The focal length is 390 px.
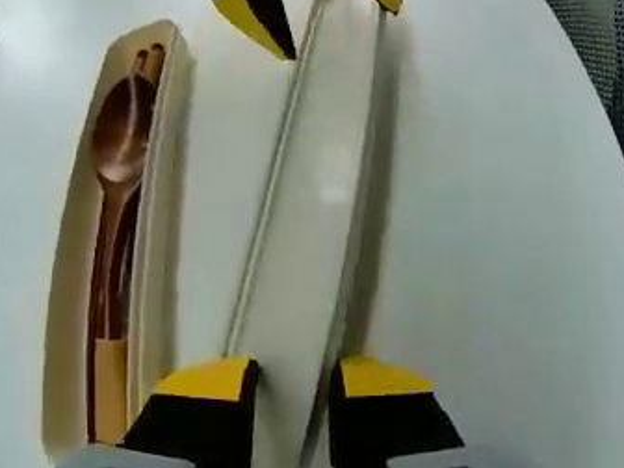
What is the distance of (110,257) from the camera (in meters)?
0.156

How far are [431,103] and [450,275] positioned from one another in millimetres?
77

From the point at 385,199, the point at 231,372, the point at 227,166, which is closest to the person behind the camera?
the point at 231,372

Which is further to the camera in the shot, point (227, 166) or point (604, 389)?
point (227, 166)

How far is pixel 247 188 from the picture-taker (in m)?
0.167

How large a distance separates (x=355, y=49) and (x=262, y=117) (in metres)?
0.056

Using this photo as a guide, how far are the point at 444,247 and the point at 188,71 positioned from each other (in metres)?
0.168

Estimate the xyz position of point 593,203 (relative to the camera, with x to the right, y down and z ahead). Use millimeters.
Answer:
(114, -8, 129)

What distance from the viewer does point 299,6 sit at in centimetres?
20.4

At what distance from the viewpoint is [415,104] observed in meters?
0.163

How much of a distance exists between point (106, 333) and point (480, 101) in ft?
0.624

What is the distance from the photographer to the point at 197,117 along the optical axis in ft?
0.622

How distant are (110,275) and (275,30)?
13.7 centimetres

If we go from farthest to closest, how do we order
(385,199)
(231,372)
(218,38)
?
(218,38)
(385,199)
(231,372)

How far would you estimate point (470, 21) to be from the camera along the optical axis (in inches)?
6.80

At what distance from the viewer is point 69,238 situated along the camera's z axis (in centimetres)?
15.8

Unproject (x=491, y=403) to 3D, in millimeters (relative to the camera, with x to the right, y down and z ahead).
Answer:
(61, 61, 117)

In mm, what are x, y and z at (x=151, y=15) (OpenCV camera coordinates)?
(-121, -159, 242)

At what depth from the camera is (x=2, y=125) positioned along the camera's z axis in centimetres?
24.9

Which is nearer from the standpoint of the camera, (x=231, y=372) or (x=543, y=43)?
(x=231, y=372)

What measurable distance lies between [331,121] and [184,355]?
11.6 centimetres

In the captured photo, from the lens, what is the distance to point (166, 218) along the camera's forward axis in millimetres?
167

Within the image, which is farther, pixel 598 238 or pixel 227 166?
pixel 227 166
